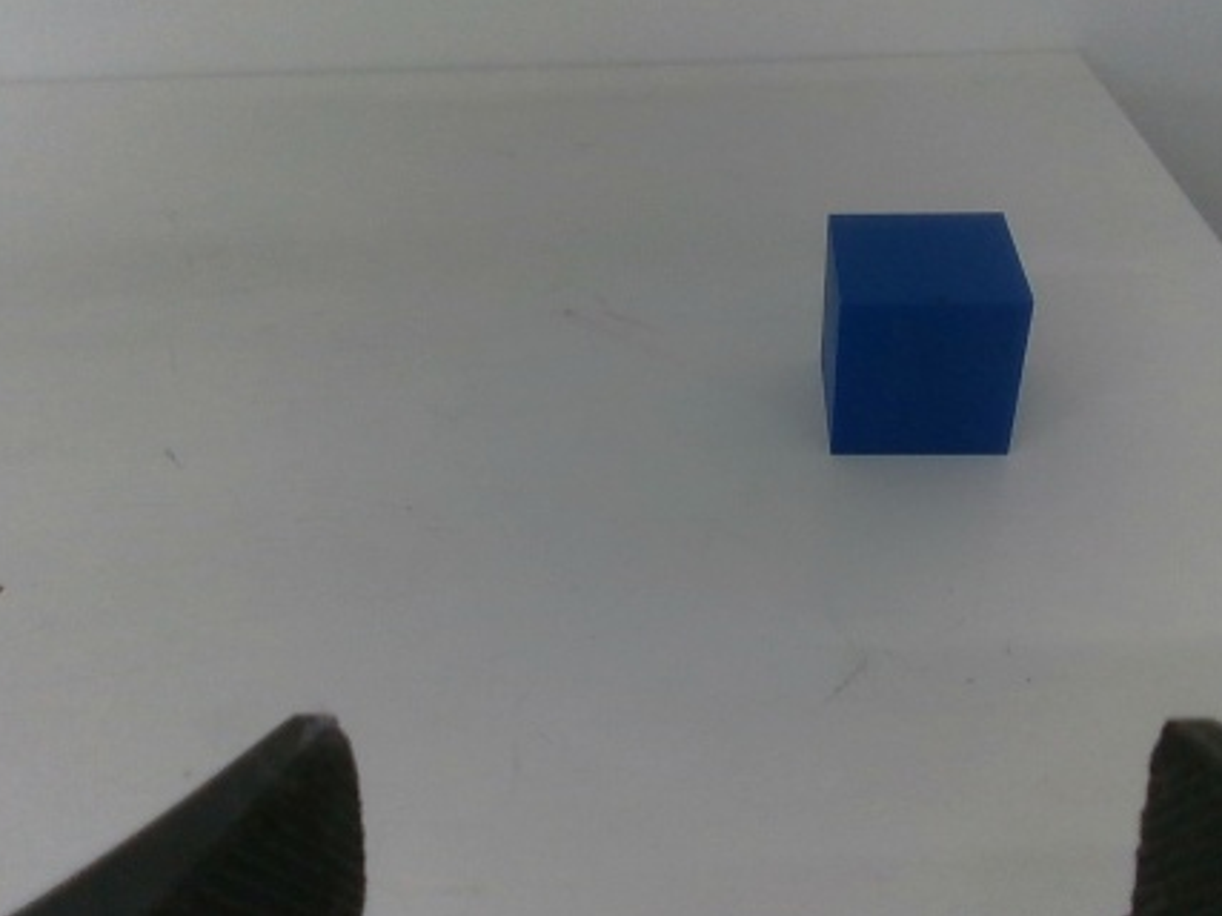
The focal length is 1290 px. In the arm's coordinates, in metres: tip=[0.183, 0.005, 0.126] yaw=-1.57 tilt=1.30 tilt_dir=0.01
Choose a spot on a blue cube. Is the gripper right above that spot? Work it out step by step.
Blue cube: at (922, 330)
Spot straight below the gripper: below the image
Error right in the image ≈ 0.054 m
Error up in the image ≈ 0.221 m
Image right, in the arm's axes = (cos(yaw), sin(yaw)) = (cos(-1.57), sin(-1.57)) = (0.001, -1.000)
Image up, in the arm's axes = (-sin(yaw), cos(yaw)) = (1.000, 0.001)
Move = error right * image right + error up * image up = 0.054 * (0.001, -1.000) + 0.221 * (1.000, 0.001) = (0.221, -0.054) m
Target = tip + move = (0.183, 0.005) + (0.221, -0.054) = (0.404, -0.049) m
Length of the move = sqrt(0.221^2 + (-0.054)^2) = 0.228 m
Lined up (within 0.02 m)? 0.228 >= 0.02, so no
